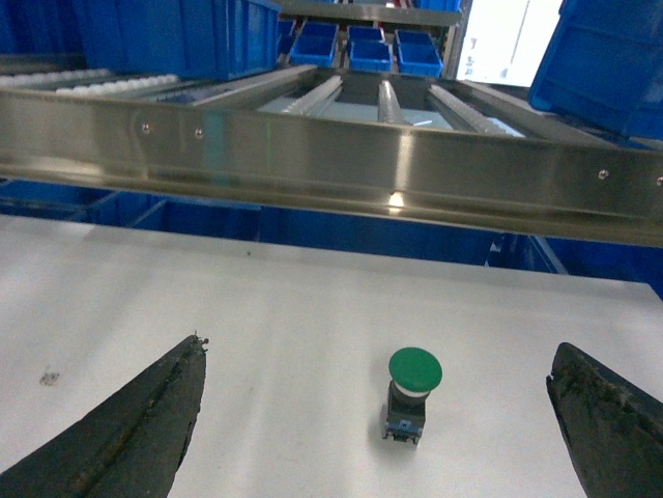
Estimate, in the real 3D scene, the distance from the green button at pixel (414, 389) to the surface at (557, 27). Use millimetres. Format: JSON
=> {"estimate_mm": 581}
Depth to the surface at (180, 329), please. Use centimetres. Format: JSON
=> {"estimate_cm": 41.0}
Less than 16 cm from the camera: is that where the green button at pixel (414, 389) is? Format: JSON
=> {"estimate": false}
